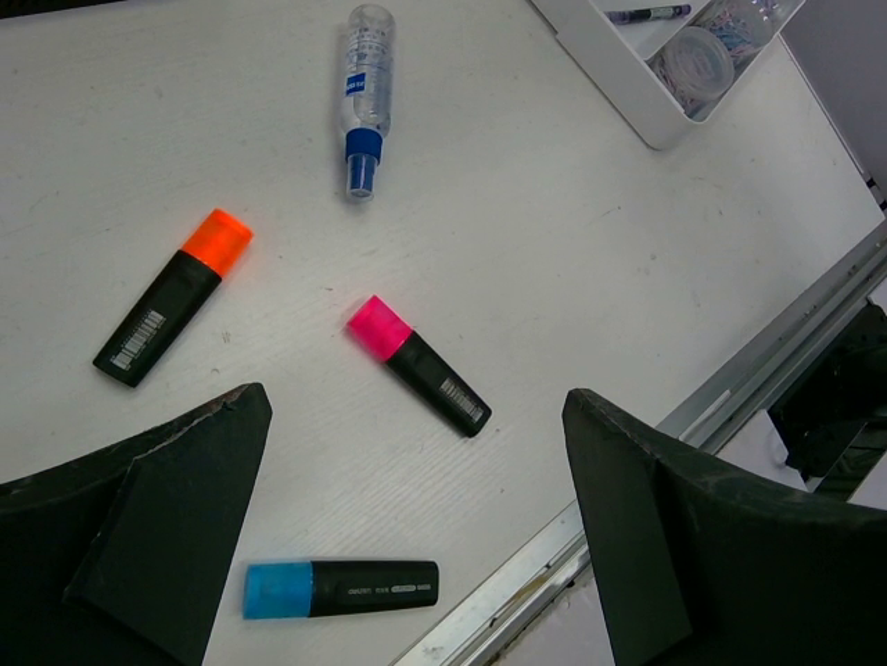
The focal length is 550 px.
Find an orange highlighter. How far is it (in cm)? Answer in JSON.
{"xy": [173, 297], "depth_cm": 28.2}
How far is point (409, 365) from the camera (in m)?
0.324
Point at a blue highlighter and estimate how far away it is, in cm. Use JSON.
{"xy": [340, 587], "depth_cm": 28.3}
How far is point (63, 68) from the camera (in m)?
0.299
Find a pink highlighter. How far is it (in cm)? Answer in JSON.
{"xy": [417, 364], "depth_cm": 32.5}
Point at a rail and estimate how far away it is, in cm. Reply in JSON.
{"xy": [721, 403], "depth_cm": 43.3}
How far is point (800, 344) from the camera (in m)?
0.483
